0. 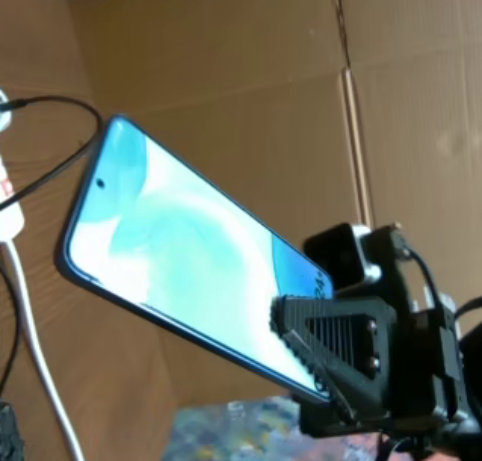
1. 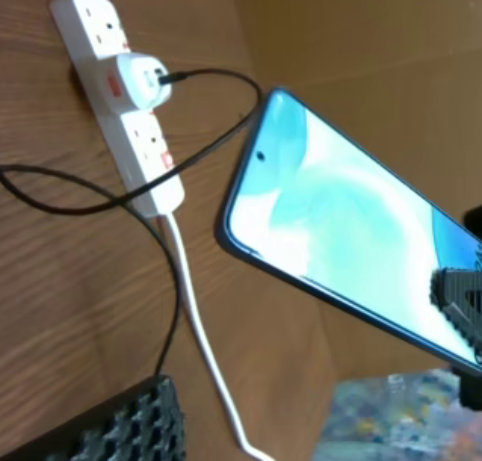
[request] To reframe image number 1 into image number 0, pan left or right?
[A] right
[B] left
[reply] [A] right
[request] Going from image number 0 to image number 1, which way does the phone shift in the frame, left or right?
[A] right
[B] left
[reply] [A] right
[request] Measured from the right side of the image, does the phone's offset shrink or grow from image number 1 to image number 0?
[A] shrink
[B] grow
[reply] [B] grow
